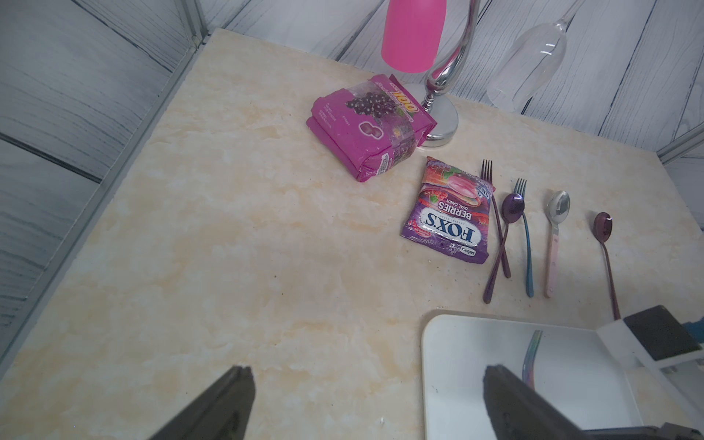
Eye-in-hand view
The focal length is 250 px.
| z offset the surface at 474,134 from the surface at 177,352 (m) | 0.251 |
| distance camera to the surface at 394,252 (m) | 0.347 |
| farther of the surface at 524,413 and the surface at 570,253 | surface at 570,253 |
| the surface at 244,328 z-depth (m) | 0.270 |
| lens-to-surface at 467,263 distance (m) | 0.367 |
